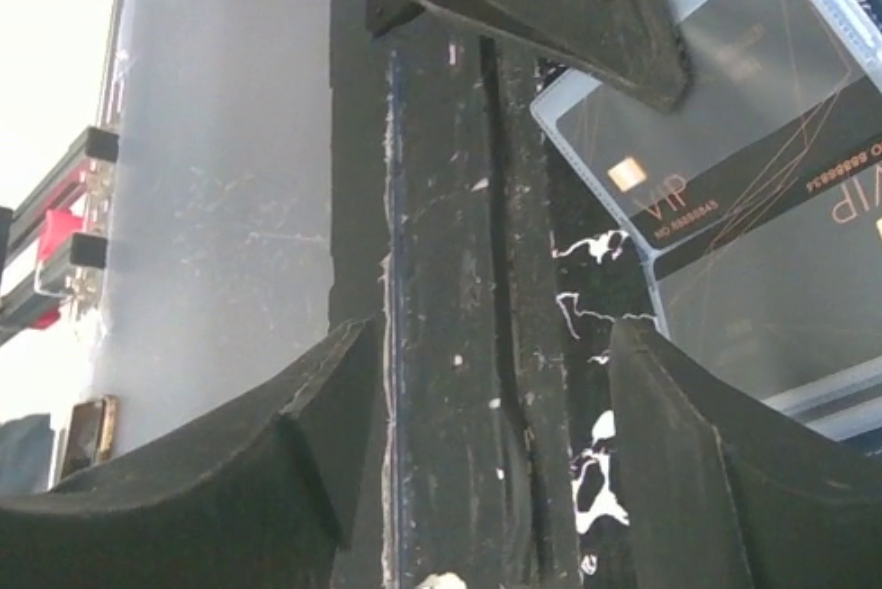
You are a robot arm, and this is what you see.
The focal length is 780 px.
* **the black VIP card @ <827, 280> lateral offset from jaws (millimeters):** right by 88
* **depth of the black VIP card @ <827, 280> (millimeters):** 205
